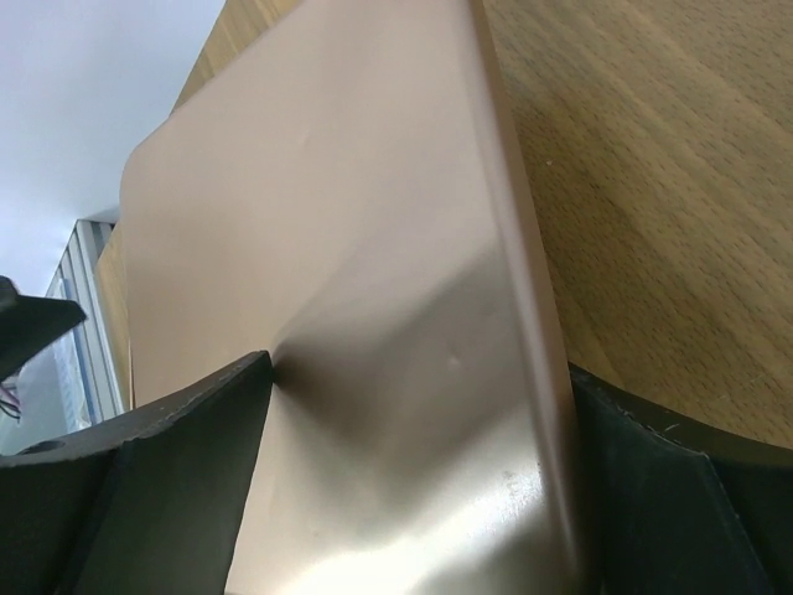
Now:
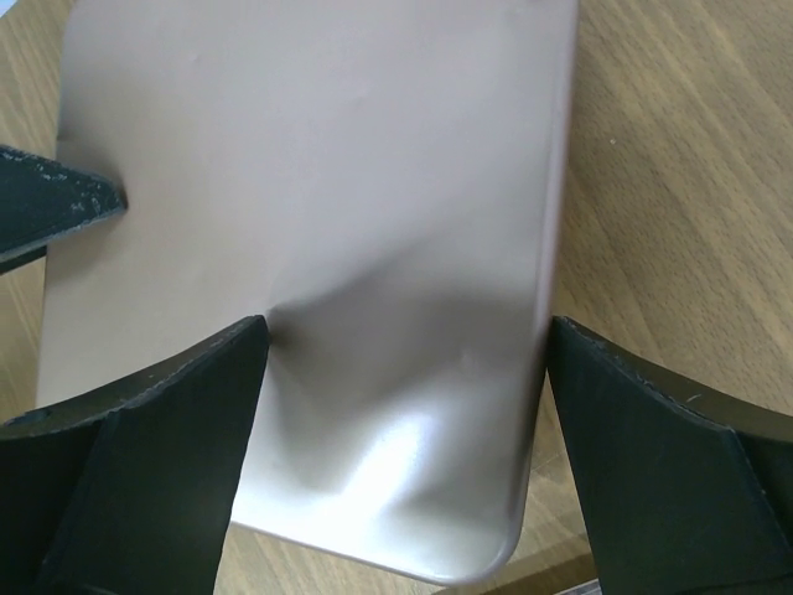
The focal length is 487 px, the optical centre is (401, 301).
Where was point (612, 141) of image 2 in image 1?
[549, 163]
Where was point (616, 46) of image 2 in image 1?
[541, 60]
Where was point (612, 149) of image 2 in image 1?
[550, 171]
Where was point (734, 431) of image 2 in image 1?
on the gripper
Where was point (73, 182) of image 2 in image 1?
moved
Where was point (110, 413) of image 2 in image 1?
on the gripper
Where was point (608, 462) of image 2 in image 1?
on the gripper
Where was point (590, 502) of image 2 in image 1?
on the gripper
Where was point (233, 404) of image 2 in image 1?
on the gripper
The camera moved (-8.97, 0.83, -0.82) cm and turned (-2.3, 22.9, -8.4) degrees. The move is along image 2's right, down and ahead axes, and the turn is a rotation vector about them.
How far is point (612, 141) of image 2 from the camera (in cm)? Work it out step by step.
In image 1: (549, 163)
Lens distortion: small
Corrected for the turn = (549, 163) rotated by (2.3, -22.9, 8.4) degrees = (370, 157)
Disparity in x = 370 - 612 = -242 px
Pixels from centre = 370 - 401 = -31 px
Depth = (focal length * move right - pixels from centre * move ahead) / disparity = (487 * (-8.97) - (-31) * (-0.82)) / (-242) = (-4368.39 - 25.42) / (-242) = -4393.81 / (-242) = 18.2 cm
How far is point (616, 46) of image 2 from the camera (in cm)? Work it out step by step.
In image 1: (541, 60)
Lens distortion: small
Corrected for the turn = (541, 60) rotated by (2.3, -22.9, 8.4) degrees = (378, 55)
Disparity in x = 378 - 616 = -238 px
Pixels from centre = 378 - 401 = -23 px
Depth = (focal length * move right - pixels from centre * move ahead) / disparity = (487 * (-8.97) - (-23) * (-0.82)) / (-238) = (-4368.39 - 18.86) / (-238) = -4387.25 / (-238) = 18.4 cm
